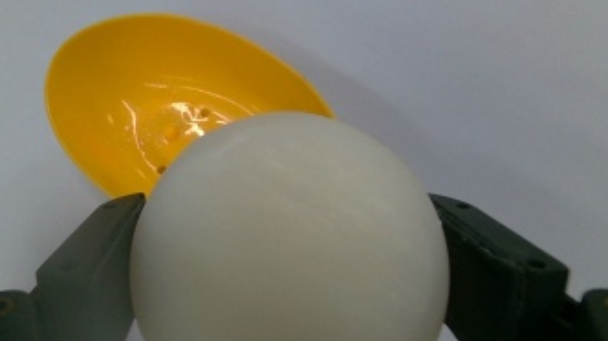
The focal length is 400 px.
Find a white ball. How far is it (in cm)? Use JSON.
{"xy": [292, 272], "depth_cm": 7.2}
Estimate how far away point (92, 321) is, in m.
0.067
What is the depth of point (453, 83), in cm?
19.0
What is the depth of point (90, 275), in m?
0.067
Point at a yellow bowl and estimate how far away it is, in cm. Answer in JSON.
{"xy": [156, 77], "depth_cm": 17.6}
